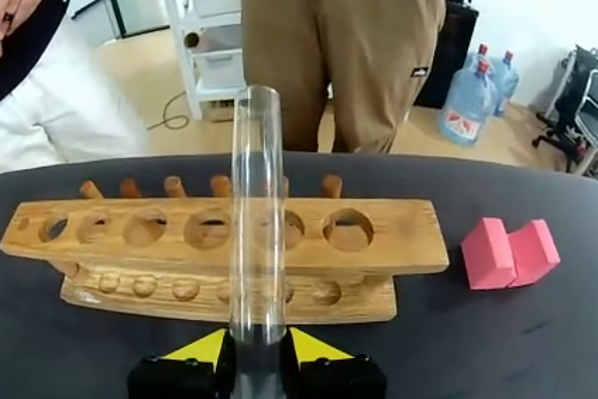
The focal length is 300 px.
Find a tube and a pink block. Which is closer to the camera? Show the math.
Tube: at (258, 191), depth: about 10.9 cm
Pink block: at (490, 268), depth: about 16.3 cm
Depths: 10.9 < 16.3
Closer to the camera: tube
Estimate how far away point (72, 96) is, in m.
0.444
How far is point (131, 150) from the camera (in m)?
0.612
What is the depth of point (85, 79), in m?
0.451
